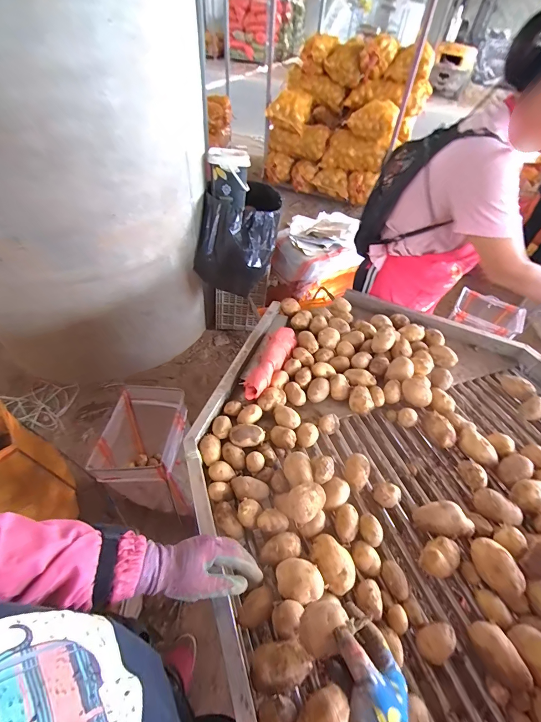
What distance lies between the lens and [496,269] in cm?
87.4

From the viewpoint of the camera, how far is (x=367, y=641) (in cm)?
40.3

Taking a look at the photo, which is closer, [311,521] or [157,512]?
[311,521]

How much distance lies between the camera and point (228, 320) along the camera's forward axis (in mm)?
2033

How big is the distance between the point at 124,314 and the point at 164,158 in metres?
0.699

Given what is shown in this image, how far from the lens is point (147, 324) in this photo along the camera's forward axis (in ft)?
5.400

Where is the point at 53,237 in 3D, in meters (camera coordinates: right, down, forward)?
(-0.769, -0.439, 1.134)

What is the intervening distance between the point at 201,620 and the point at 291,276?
1591 mm

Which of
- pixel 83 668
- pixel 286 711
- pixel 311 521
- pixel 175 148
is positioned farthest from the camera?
pixel 175 148

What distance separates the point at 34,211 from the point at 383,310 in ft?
4.183

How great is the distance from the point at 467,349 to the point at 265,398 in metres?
0.686

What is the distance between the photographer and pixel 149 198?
1218mm

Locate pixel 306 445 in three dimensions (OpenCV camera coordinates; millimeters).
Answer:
(83, 192, 728)

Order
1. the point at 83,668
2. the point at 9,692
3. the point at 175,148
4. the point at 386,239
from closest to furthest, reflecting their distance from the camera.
the point at 9,692, the point at 83,668, the point at 386,239, the point at 175,148

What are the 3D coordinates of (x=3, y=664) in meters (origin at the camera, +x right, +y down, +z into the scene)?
(-0.183, 0.208, 0.219)

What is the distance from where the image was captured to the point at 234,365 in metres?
0.839

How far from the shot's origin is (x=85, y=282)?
50.61 inches

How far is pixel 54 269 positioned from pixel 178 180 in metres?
0.586

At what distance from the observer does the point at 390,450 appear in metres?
0.741

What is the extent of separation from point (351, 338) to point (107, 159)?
3.221 ft

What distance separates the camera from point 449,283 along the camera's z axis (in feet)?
3.569

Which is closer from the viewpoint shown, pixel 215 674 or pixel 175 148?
pixel 215 674

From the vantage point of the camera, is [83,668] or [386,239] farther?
[386,239]
